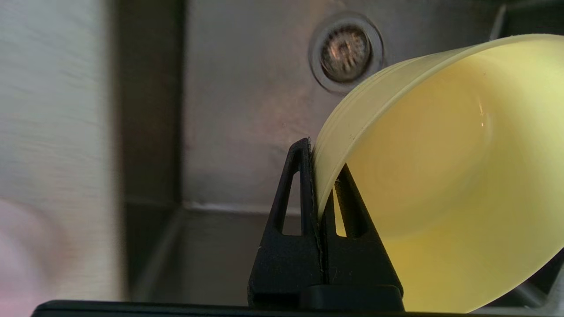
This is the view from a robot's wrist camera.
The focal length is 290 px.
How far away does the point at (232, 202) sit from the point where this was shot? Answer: 47.6 cm
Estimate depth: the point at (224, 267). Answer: 36.5 cm
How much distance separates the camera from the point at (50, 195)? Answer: 21.8 cm
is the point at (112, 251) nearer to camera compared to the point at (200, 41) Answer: yes
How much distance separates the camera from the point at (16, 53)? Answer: 18.8 cm
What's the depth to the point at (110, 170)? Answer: 22.0 cm
